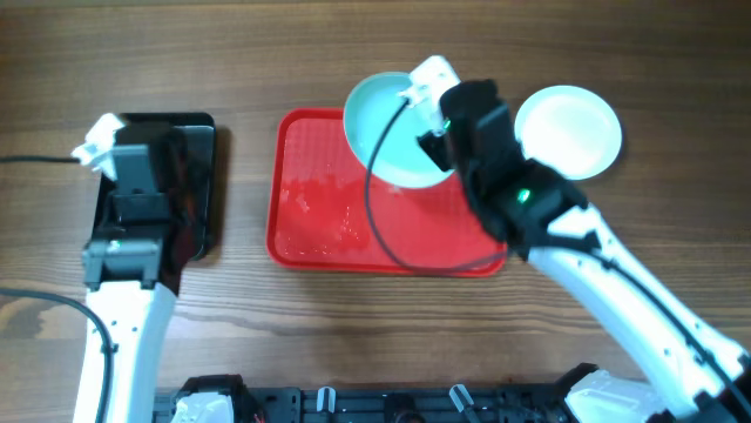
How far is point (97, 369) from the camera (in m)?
0.43
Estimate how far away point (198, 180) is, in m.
0.65
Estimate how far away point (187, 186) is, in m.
0.61
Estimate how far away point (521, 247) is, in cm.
51.5
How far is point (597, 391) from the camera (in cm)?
62.1
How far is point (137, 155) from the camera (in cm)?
49.2
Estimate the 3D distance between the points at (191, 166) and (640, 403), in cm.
55.1
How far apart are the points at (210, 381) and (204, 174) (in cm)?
27.2
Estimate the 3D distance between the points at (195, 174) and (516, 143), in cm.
37.5
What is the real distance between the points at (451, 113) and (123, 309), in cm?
33.9
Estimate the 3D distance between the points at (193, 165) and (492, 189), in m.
0.35
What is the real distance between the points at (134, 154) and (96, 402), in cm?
21.4
